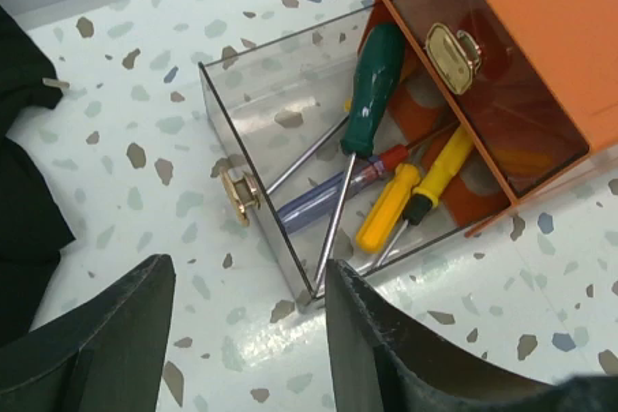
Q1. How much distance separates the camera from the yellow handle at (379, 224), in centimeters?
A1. 34.1 cm

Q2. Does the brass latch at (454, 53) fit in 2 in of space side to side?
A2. Yep

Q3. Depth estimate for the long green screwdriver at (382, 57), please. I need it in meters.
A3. 0.357 m

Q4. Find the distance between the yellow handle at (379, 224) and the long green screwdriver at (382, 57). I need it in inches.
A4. 4.4 in

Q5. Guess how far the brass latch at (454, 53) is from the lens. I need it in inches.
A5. 10.9 in

